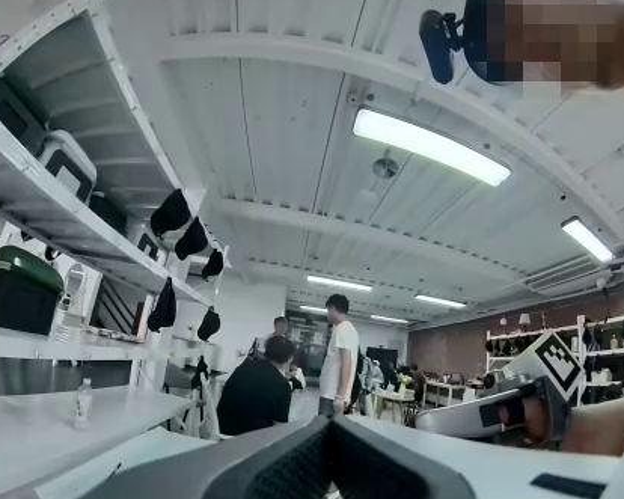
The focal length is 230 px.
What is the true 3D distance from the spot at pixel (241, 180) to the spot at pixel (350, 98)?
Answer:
around 154.5 cm
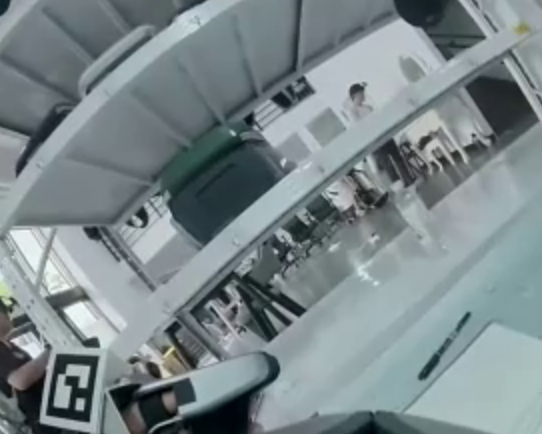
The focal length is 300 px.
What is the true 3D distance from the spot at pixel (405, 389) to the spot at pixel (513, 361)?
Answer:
around 17.8 cm
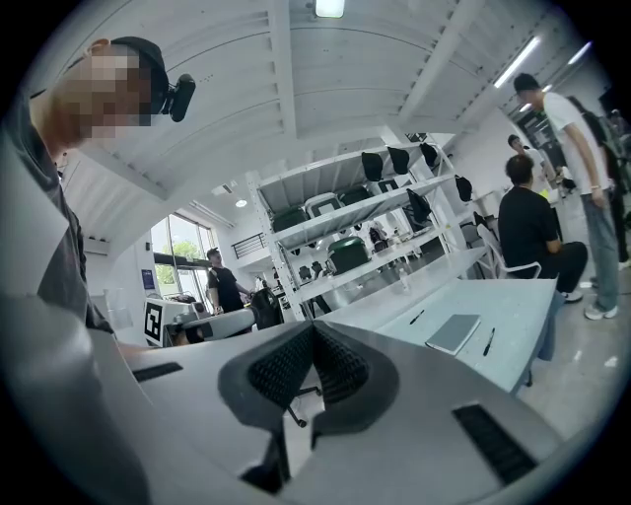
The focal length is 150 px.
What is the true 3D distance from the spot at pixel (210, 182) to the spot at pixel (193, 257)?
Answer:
around 412.3 cm
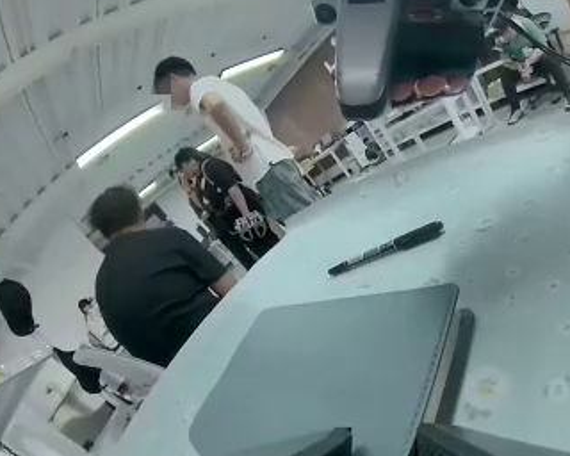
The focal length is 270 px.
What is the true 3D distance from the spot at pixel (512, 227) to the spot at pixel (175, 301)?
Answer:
around 101.1 cm
